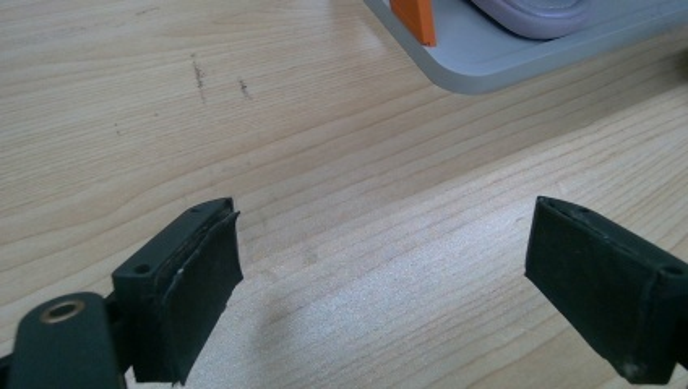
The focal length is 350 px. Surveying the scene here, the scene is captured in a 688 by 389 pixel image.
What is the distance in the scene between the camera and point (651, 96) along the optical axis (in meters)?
0.181

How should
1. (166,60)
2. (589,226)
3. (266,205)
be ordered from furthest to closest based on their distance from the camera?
1. (166,60)
2. (266,205)
3. (589,226)

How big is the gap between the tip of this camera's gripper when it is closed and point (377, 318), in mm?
38

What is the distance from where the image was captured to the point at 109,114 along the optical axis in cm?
17.3

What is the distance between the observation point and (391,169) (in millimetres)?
157

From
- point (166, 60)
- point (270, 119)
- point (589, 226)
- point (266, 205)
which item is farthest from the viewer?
point (166, 60)

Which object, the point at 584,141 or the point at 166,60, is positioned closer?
the point at 584,141

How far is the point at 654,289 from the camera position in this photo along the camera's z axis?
2.40 inches

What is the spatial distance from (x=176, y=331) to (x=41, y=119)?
0.558 ft

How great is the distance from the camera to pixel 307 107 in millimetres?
176

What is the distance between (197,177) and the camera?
15.5 centimetres

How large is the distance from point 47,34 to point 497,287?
0.274 metres

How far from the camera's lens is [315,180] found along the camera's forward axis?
0.506 ft

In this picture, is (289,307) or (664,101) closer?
(289,307)

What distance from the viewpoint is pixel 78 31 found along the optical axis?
0.207m

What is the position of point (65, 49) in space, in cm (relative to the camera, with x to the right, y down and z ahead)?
(-15.8, -8.3, 19.8)

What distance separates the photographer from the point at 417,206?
0.148 meters

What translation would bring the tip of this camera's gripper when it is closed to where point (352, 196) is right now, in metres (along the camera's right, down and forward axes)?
(-0.006, -0.007, 0.037)

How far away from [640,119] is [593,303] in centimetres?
14.9

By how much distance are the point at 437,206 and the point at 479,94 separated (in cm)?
7.3

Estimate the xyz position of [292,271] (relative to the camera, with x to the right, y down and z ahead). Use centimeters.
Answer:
(-1.9, 2.9, 13.3)

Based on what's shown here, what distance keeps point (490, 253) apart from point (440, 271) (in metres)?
0.022

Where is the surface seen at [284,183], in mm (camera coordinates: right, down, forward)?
(-26, -5, 153)

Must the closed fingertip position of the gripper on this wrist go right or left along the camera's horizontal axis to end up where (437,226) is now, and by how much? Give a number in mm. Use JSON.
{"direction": "right", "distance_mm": 28}

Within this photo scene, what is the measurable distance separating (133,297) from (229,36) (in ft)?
0.604

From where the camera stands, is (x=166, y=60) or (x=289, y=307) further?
(x=166, y=60)

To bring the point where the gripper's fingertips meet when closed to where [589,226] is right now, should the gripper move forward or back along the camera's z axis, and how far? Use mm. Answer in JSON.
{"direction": "back", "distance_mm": 37}
